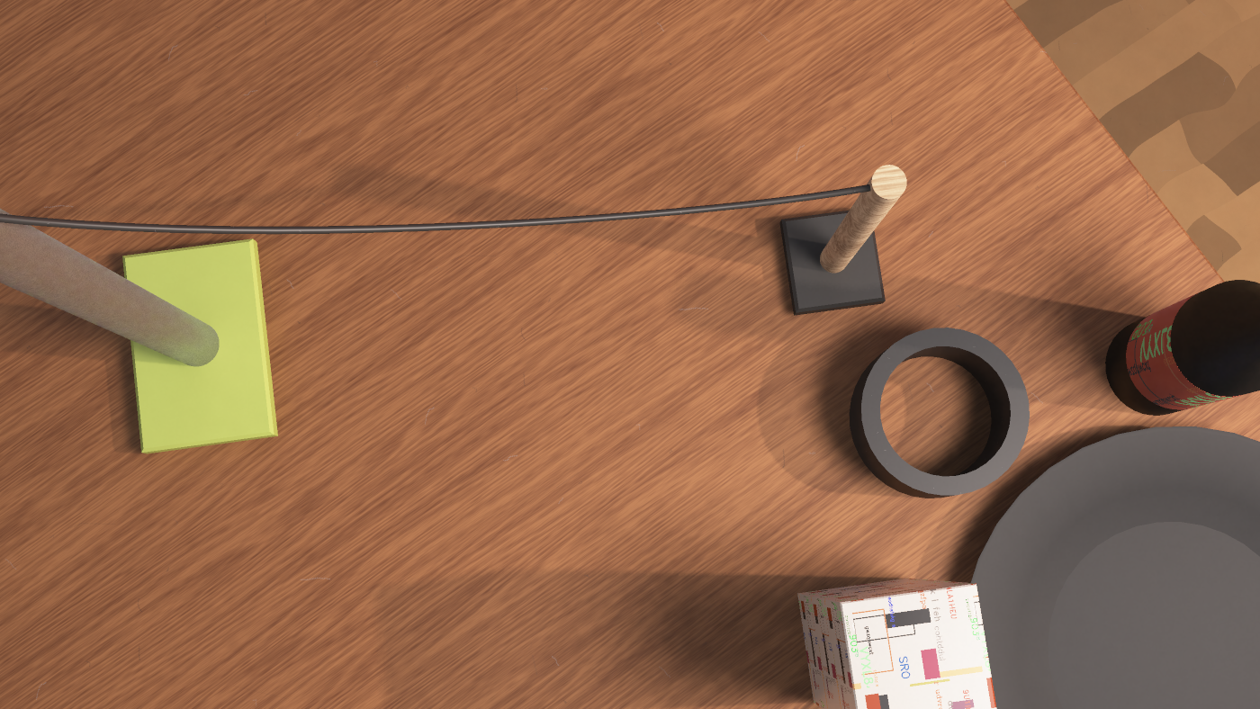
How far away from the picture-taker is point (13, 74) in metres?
0.982

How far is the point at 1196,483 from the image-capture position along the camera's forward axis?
37.01 inches

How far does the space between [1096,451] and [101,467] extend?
599 mm

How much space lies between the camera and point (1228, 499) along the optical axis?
0.941m

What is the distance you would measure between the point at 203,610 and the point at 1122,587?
0.551 metres

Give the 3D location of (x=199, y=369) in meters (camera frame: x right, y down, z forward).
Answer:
(-0.259, 0.009, 0.944)

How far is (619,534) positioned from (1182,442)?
340 mm

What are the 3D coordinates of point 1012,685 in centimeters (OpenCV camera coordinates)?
(22.5, 19.5, 92.3)

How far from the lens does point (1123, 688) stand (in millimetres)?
932

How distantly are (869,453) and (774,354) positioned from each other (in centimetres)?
8.9

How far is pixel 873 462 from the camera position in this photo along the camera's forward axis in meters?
0.925

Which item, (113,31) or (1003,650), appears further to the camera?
(113,31)

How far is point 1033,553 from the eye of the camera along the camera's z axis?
3.061 feet

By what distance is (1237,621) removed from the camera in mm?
937

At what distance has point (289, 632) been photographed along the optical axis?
3.082ft

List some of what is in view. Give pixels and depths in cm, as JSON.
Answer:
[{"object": "box", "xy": [897, 646], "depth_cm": 75.8}]
